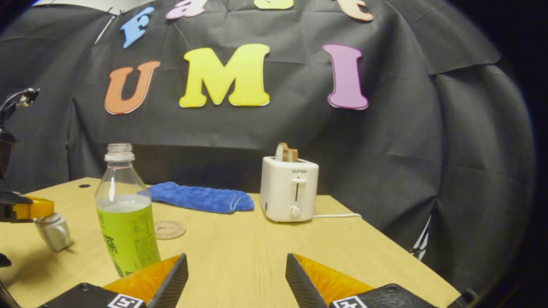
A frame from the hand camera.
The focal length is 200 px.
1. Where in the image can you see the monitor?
I can't see the monitor here.
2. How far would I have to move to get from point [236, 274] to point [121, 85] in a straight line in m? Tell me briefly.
0.975 m or so.
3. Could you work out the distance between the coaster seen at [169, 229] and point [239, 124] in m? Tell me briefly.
I get 0.442 m.
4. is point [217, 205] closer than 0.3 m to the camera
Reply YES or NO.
NO.
